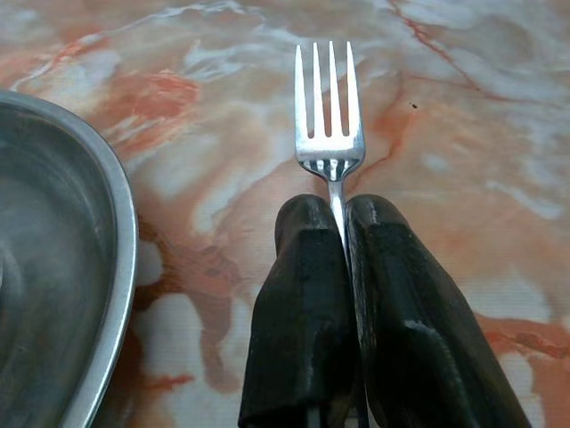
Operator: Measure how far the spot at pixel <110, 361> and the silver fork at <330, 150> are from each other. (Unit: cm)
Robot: ~9.3 cm
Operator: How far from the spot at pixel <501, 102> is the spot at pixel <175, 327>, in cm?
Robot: ~20.3 cm
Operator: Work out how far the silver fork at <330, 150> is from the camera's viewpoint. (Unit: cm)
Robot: ~12.9 cm
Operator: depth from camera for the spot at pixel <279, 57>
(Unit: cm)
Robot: ~21.8 cm
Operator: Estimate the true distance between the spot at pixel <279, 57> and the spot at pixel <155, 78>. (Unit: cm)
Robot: ~7.4 cm
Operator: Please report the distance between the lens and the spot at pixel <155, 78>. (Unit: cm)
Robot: ~20.3 cm
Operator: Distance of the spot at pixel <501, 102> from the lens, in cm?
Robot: ~19.9 cm
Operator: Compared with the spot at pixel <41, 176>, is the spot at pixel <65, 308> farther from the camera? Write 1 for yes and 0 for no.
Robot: 0
